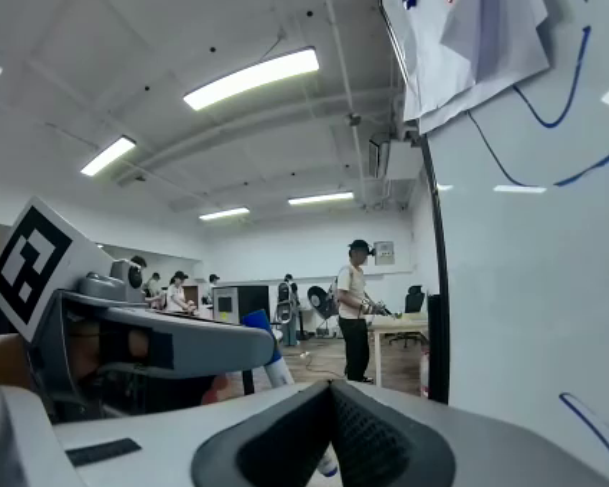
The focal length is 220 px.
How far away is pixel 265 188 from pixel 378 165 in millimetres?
2464

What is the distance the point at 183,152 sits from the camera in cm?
338.6

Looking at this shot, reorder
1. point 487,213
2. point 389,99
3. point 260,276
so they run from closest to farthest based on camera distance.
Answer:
1. point 487,213
2. point 389,99
3. point 260,276

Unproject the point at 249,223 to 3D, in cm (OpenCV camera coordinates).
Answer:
(-133.4, -49.5, 526.3)

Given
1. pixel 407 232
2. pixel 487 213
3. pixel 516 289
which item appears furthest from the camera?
pixel 407 232

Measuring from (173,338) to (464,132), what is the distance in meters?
0.233

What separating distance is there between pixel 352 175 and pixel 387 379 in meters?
3.578

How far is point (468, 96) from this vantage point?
0.111 meters

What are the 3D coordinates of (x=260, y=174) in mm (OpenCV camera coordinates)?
(-875, -1371, 4297)

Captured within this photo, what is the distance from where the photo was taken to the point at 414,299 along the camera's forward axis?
3.408 meters

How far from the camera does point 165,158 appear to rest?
3.515 m

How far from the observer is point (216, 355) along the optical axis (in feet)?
0.352

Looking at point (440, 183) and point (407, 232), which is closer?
point (440, 183)

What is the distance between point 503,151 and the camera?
90 millimetres

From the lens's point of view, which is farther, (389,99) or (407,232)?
(407,232)

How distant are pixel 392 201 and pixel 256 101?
3419 mm

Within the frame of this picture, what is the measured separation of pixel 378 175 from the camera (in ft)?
10.971

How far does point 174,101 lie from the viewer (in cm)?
249.0

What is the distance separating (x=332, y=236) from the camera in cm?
469.7

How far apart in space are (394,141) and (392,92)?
59.6cm

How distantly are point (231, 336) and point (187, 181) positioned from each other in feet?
16.691

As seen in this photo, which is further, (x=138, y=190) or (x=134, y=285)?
(x=138, y=190)

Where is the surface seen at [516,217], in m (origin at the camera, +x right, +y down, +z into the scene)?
(0.110, -0.018, 0.084)
